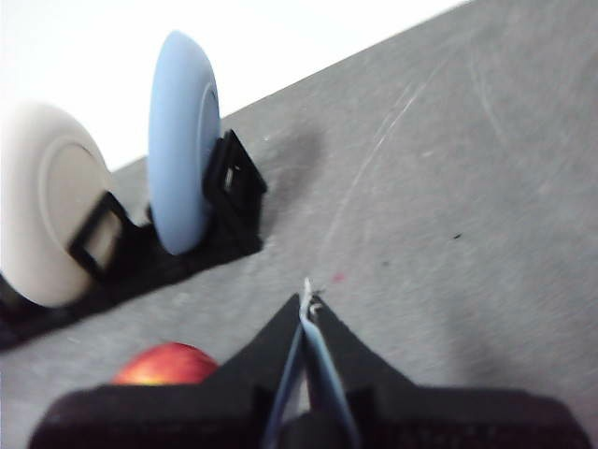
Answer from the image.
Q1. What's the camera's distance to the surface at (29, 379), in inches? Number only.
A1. 15.6

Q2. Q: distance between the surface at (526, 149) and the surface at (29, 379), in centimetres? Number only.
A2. 48.4

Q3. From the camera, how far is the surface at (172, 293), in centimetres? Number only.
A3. 40.2

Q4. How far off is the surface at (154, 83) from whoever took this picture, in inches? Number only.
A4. 11.9

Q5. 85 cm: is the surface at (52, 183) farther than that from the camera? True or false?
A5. false

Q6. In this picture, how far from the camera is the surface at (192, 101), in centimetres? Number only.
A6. 32.6

